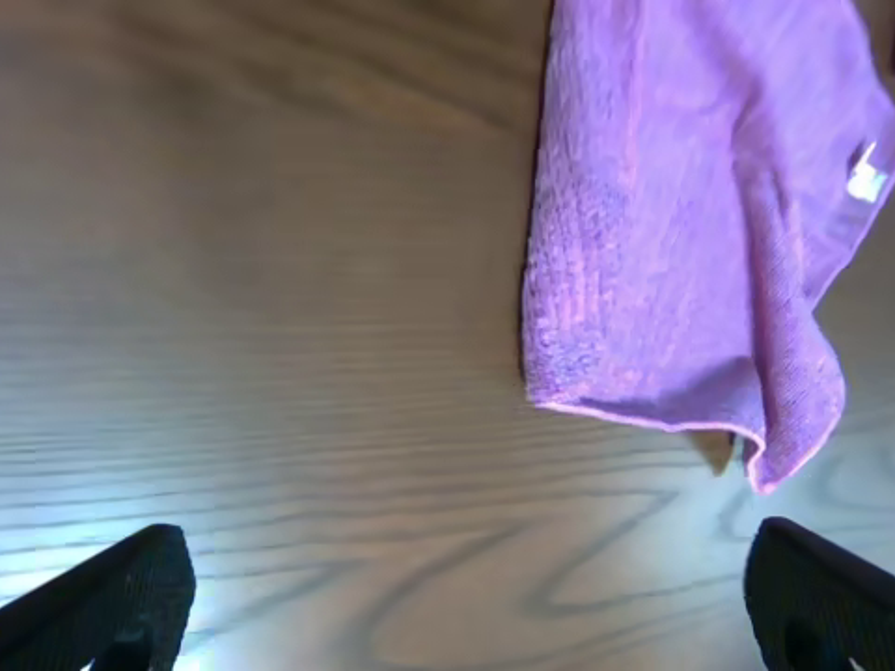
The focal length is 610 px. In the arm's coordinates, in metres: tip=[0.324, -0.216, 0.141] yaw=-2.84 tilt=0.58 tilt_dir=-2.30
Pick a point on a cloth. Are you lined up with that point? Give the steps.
Cloth: at (720, 109)
Where the gripper would land: (258, 364)
Gap right in the picture: about 0.227 m
Gap up in the picture: about 0.113 m
Picture right, in the arm's axes = (cos(yaw), sin(yaw)) = (cos(-2.84), sin(-2.84)) = (-0.955, -0.297)
Picture up, in the arm's axes = (-sin(yaw), cos(yaw)) = (0.297, -0.955)
Move = gap right * picture right + gap up * picture up = 0.227 * (-0.955, -0.297) + 0.113 * (0.297, -0.955) = (-0.183, -0.175) m
Target = tip + move = (0.324, -0.216) + (-0.183, -0.175) = (0.141, -0.391) m
Length of the move = sqrt((-0.183)^2 + (-0.175)^2) = 0.253 m
Lined up (within 0.02 m)? 0.253 >= 0.02, so no
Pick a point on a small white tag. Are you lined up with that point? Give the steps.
Small white tag: at (866, 185)
Where the gripper would land: (258, 364)
Gap right in the picture: about 0.353 m
Gap up in the picture: about 0.081 m
Picture right, in the arm's axes = (cos(yaw), sin(yaw)) = (cos(-2.84), sin(-2.84)) = (-0.955, -0.297)
Picture up, in the arm's axes = (-sin(yaw), cos(yaw)) = (0.297, -0.955)
Move = gap right * picture right + gap up * picture up = 0.353 * (-0.955, -0.297) + 0.081 * (0.297, -0.955) = (-0.313, -0.182) m
Target = tip + move = (0.324, -0.216) + (-0.313, -0.182) = (0.011, -0.398) m
Length of the move = sqrt((-0.313)^2 + (-0.182)^2) = 0.362 m
Lined up (within 0.02 m)? 0.362 >= 0.02, so no
